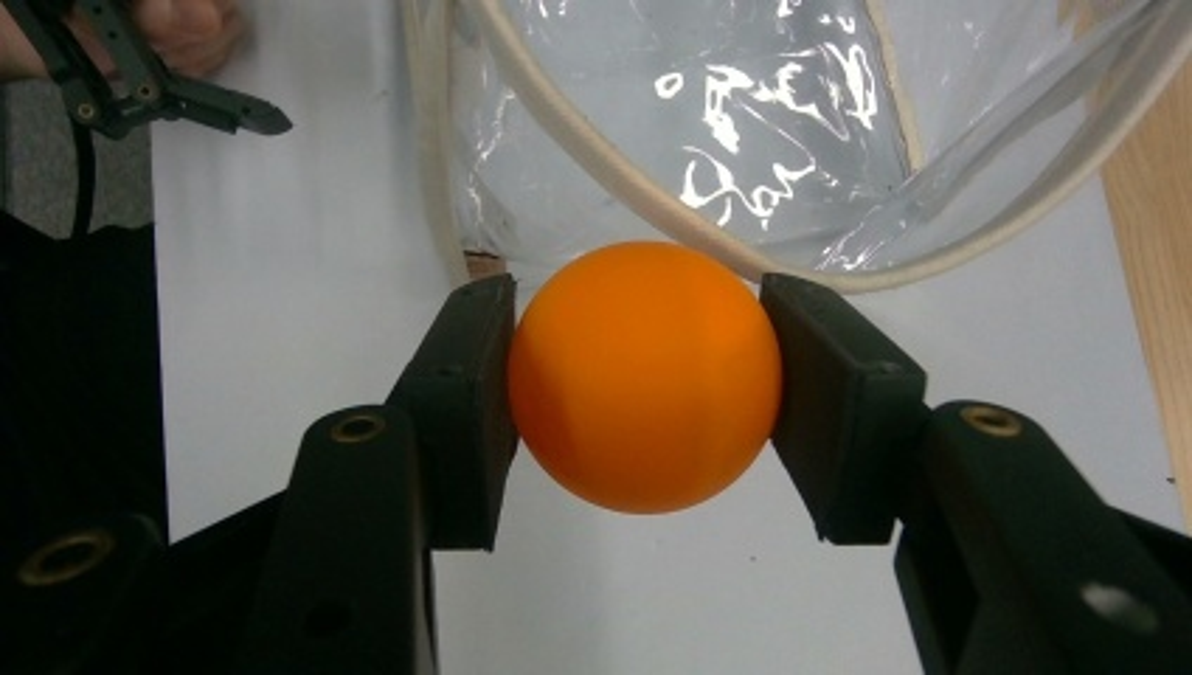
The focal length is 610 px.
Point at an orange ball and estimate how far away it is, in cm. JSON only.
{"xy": [642, 352], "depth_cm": 8.8}
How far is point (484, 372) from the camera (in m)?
0.080
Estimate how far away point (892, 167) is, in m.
0.307
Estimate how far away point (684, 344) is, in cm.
8.8
